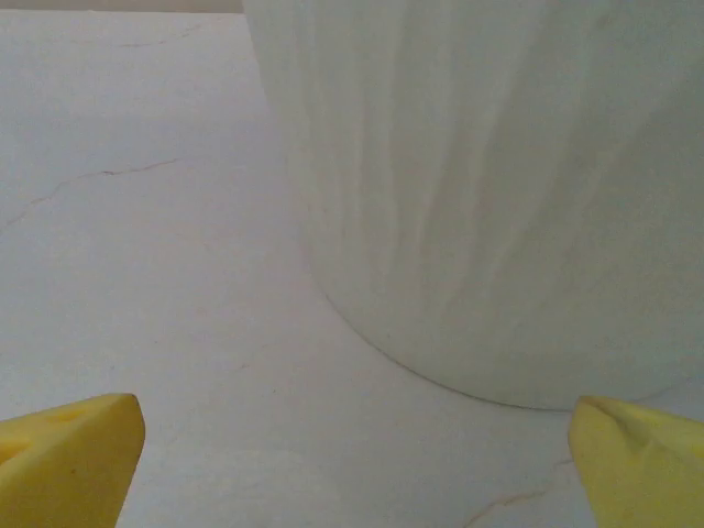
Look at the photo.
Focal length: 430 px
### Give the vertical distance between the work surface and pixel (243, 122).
about 0.0 cm

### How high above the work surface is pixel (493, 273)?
about 8.6 cm

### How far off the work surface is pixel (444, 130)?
about 12.1 cm

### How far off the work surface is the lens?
about 16.7 cm

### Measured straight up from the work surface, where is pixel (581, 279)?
about 9.3 cm

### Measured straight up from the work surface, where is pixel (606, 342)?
about 6.7 cm

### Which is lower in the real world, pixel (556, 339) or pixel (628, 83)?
pixel (556, 339)

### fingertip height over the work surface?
about 7.2 cm

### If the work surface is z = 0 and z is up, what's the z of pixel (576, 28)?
about 14.2 cm

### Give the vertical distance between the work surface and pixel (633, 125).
about 13.1 cm

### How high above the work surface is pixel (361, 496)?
about 0.0 cm

